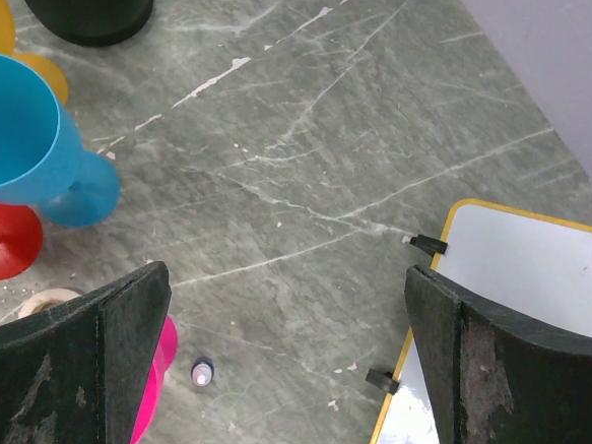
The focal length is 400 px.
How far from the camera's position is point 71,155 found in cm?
25.0

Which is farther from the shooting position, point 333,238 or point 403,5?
point 403,5

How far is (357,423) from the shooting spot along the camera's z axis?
15.82 inches

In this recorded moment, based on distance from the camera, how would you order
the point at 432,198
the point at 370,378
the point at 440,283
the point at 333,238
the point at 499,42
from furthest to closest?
the point at 499,42, the point at 432,198, the point at 333,238, the point at 370,378, the point at 440,283

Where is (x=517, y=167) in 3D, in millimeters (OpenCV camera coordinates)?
(268, -66, 477)

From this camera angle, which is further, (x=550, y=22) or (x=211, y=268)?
(x=550, y=22)

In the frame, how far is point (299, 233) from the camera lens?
415mm

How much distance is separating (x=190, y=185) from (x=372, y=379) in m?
0.261

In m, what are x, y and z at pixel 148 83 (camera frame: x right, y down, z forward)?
(-0.149, -0.140, 0.405)

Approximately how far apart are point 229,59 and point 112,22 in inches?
4.61

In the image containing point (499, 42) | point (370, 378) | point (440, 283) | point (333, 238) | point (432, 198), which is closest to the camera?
point (440, 283)

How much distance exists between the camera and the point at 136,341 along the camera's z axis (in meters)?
0.118

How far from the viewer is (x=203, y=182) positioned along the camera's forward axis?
0.403m

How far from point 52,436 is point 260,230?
1.089 ft

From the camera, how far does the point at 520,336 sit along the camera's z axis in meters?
0.078

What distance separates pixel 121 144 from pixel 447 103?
0.365 meters

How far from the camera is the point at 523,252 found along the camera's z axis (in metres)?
0.383

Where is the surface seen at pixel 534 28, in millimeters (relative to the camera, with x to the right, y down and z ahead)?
(270, -218, 443)

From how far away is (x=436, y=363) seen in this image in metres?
0.117

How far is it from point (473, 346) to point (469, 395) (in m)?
0.013

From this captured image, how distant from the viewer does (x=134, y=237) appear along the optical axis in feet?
1.260

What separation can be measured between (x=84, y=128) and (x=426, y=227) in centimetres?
36.9

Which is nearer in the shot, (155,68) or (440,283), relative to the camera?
(440,283)
